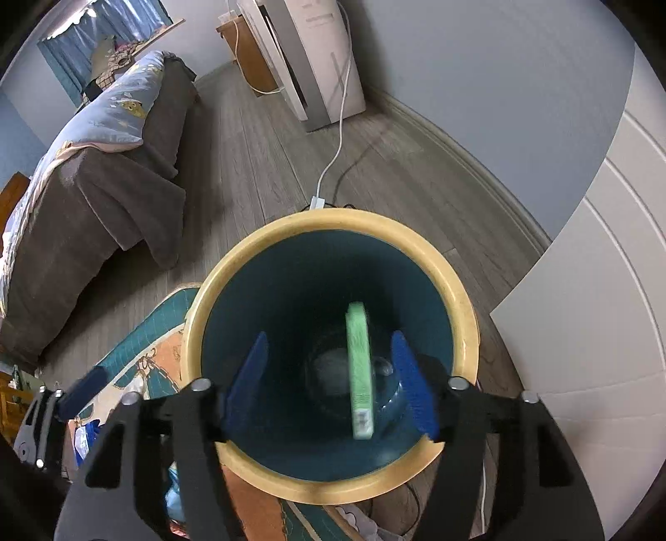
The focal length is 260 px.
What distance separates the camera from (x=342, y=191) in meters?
0.615

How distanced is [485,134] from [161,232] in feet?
2.797

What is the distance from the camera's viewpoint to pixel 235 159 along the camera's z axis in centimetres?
83.9

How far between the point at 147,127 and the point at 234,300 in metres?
0.873

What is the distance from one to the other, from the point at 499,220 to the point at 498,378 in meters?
0.328

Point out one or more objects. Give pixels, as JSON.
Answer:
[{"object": "grey-brown cover", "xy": [104, 187]}]

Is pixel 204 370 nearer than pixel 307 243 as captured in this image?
Yes

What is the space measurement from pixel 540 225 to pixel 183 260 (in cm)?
88.5

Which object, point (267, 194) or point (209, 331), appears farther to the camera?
point (267, 194)

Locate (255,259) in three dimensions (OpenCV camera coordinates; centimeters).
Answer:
(-7.6, -1.3, 25.7)

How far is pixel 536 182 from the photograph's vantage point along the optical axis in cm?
31.6

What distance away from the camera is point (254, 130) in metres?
0.914

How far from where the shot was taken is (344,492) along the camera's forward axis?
0.428 feet

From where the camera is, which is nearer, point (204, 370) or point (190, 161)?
point (204, 370)

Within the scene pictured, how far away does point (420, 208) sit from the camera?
53.3 cm

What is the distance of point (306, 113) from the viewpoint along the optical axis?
719mm

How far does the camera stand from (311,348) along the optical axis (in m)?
0.397

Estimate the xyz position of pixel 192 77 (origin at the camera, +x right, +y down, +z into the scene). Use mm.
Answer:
(-1114, -1580, 1396)
